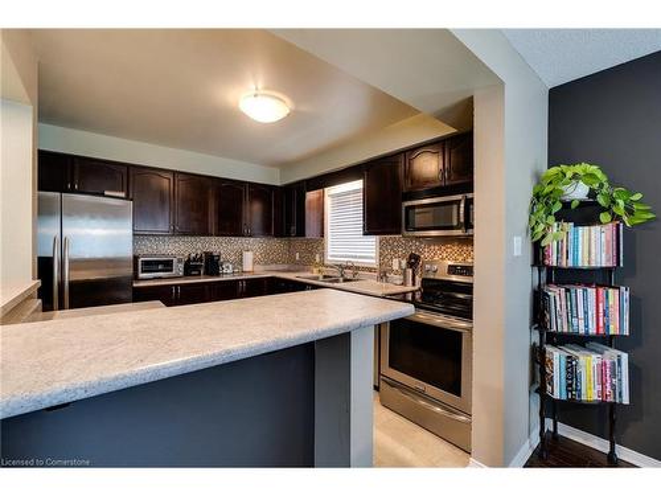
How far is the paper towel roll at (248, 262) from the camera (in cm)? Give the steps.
Edges: (248, 250), (248, 272)
Real size ≈ 31.7 cm
Size in the image = 272 - 250 = 22 px
Focal length ≈ 290 px
Distance = focal length · real size / size in the image = 290 · 31.7 / 22 = 417.9 cm
